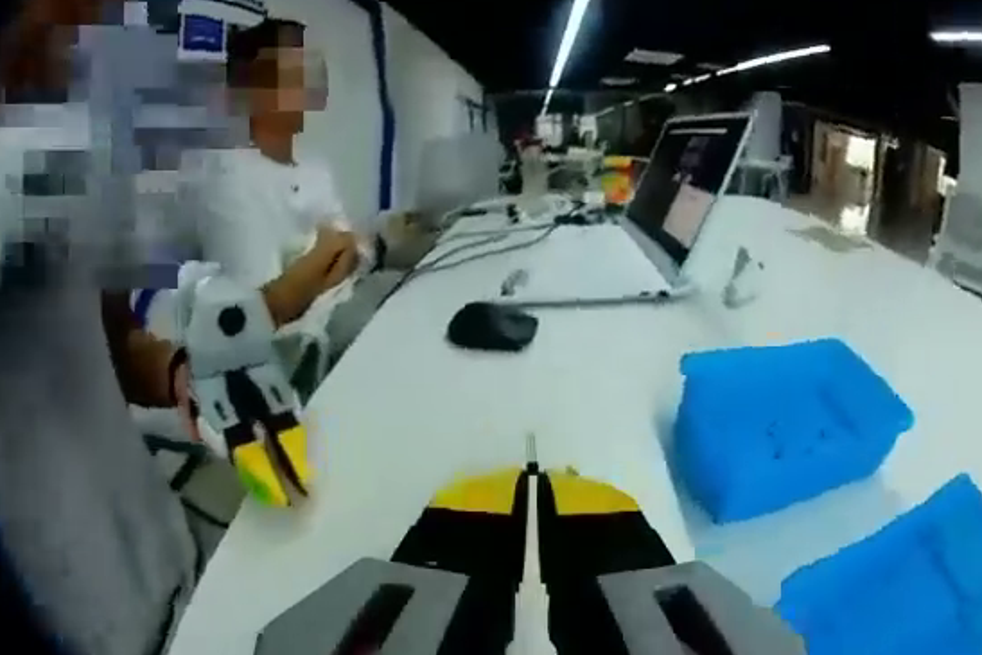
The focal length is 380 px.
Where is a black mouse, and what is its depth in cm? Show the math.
Pixel: (480, 325)
Edge pixels: (450, 321), (534, 332)
Apparent size = √((534 − 450)² + (332 − 321)²) = 85 px
True size ≈ 9.1 cm
Distance = focal length × true size ÷ apparent size = 380 × 9.1 ÷ 85 = 40.7 cm
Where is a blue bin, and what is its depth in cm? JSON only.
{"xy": [780, 424], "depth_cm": 24.3}
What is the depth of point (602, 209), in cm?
97.7
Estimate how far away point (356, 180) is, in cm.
262.5
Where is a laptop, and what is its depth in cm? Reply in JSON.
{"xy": [627, 261], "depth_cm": 58.0}
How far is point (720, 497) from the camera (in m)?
0.18
